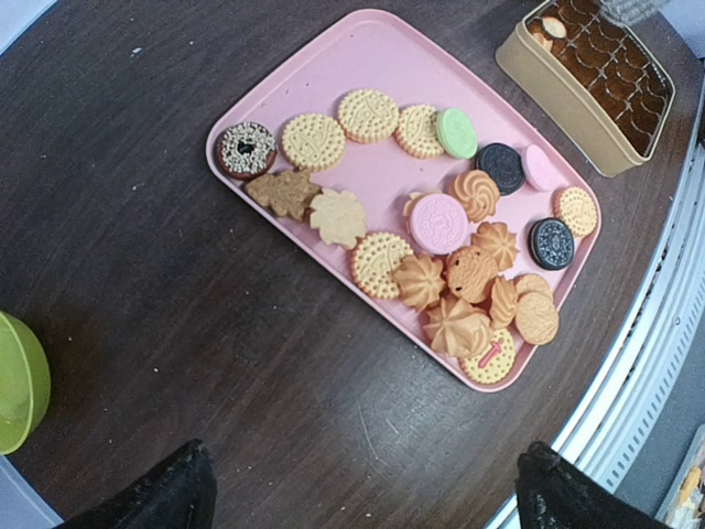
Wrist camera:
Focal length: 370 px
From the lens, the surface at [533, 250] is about 289 mm away.
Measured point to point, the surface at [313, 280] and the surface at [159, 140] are 170 mm apart.
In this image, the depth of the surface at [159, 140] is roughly 254 mm.
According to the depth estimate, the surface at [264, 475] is 246 mm from the camera.
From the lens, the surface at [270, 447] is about 249 mm away.
